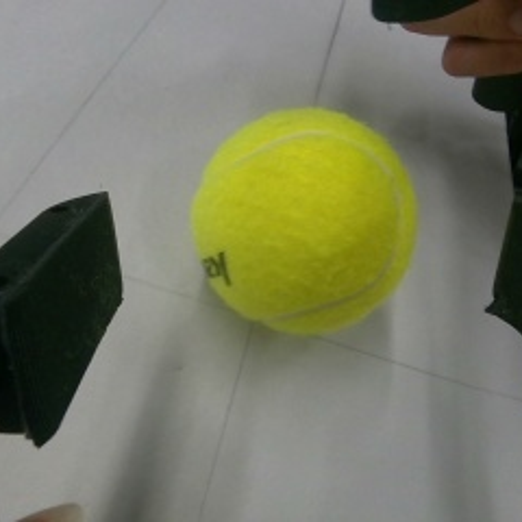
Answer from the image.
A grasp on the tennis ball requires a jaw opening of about 60 millimetres.
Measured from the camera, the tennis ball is 110 millimetres away.
